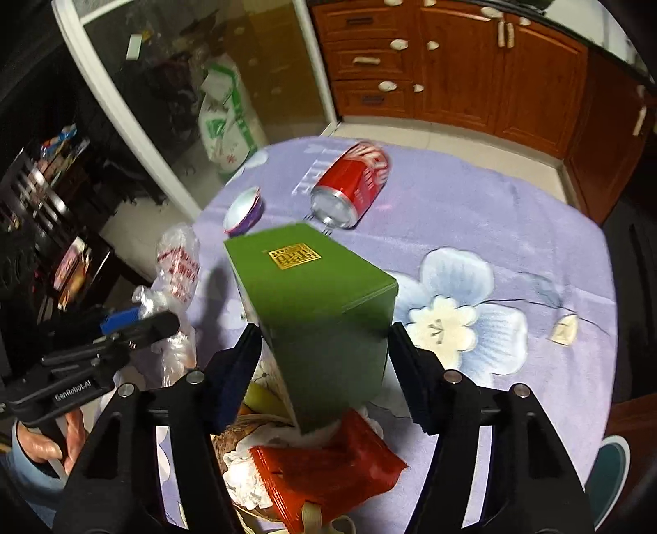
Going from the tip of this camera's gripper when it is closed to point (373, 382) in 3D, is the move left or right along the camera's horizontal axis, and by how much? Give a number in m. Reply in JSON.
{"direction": "right", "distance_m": 0.028}

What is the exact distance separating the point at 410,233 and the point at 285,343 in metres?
0.199

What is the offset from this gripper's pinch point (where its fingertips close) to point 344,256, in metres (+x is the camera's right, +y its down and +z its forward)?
(0.009, -0.041, 0.000)

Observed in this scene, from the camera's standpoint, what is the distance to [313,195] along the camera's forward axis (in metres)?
0.253

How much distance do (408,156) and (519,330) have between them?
262 millimetres

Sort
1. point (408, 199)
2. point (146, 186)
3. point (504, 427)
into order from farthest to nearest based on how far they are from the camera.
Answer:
point (146, 186)
point (408, 199)
point (504, 427)

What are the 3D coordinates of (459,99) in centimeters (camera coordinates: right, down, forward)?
(60.8, -75.0, 84.0)

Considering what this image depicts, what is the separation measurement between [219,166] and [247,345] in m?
1.121

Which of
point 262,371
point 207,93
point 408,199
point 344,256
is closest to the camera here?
point 344,256

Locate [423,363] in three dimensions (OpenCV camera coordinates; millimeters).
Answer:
(37, 37, 84)

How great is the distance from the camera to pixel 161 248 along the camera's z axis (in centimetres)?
17.1

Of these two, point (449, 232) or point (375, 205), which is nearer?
point (449, 232)

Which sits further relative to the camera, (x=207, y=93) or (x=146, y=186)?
(x=146, y=186)

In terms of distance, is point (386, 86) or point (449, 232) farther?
point (386, 86)

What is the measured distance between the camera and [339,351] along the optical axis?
0.109 m

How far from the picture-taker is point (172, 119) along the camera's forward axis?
1.349 m

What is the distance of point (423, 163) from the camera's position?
0.304 m

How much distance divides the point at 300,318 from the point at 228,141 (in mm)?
1044

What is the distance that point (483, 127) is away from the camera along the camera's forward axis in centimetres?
89.3

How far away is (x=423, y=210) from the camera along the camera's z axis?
10.35 inches

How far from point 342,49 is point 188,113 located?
1214 millimetres

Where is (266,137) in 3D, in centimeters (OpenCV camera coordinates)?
(-26.3, -57.5, 101.4)

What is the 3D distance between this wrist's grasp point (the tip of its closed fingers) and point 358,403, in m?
0.060

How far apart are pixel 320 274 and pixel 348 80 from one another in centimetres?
126.6

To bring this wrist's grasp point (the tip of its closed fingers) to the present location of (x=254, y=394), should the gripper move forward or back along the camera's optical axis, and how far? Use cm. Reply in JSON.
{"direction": "forward", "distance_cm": 6.3}

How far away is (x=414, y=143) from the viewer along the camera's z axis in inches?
41.70

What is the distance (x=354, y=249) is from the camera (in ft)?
0.838
